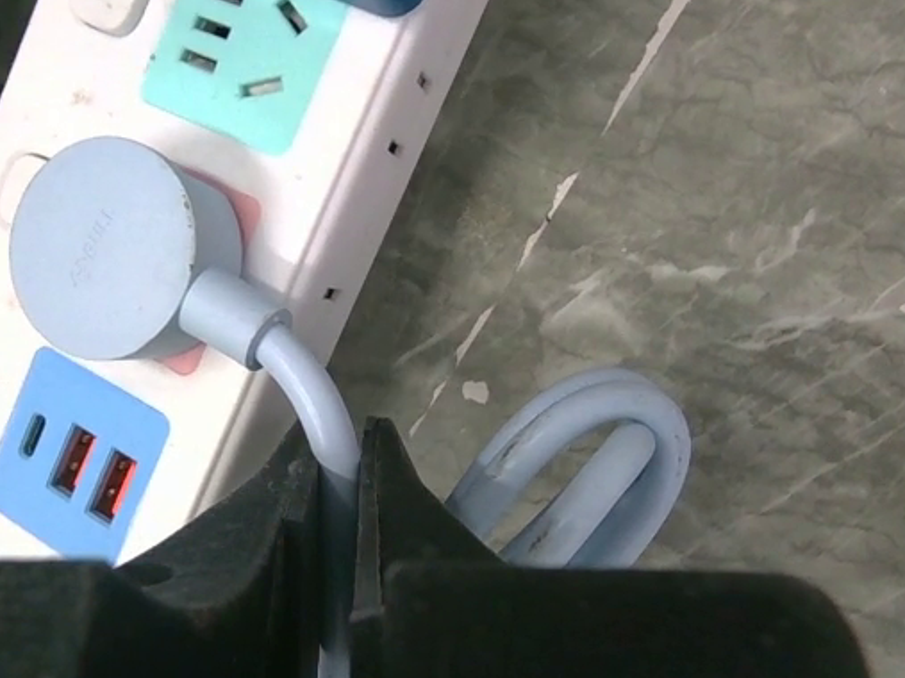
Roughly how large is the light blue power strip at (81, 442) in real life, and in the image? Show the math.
Real span ≈ 3.4 cm
Edge pixels: (41, 540), (107, 382)
Apparent span = √((107 - 41)² + (540 - 382)²) = 171 px
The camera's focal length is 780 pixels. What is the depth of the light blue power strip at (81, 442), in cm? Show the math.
Depth = focal length · real span / apparent span = 780 · 3.4 / 171 = 15.5 cm
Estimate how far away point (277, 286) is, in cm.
13.7
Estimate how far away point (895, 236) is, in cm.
18.4
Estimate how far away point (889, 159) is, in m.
0.18
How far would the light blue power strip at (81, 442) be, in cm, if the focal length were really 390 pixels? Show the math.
Depth = focal length · real span / apparent span = 390 · 3.4 / 171 = 7.8 cm
